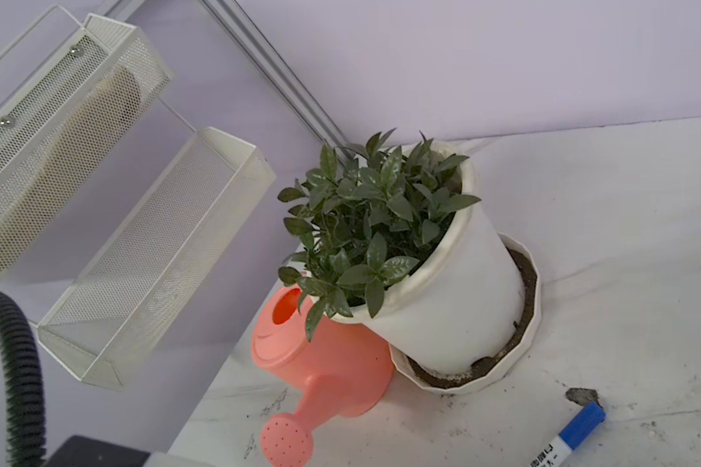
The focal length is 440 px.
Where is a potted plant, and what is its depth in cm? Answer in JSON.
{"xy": [426, 306], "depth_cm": 32.0}
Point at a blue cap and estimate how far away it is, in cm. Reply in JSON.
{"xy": [591, 417], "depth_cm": 30.8}
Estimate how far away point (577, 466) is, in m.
0.308
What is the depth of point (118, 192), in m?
0.599
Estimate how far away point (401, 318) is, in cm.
32.6
